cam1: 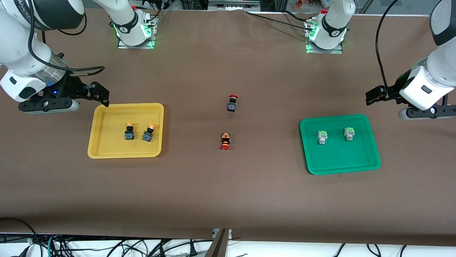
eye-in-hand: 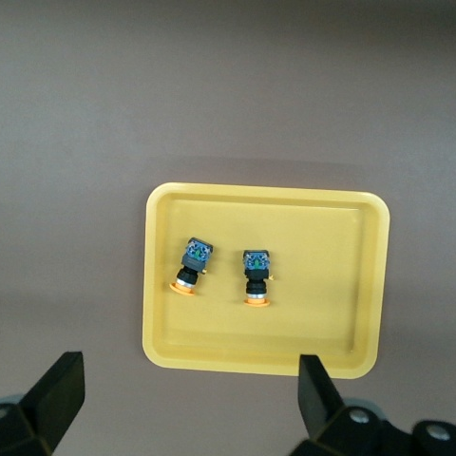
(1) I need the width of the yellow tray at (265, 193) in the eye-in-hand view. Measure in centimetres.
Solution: 33.3
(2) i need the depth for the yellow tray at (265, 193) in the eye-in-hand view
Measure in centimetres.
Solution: 50.1
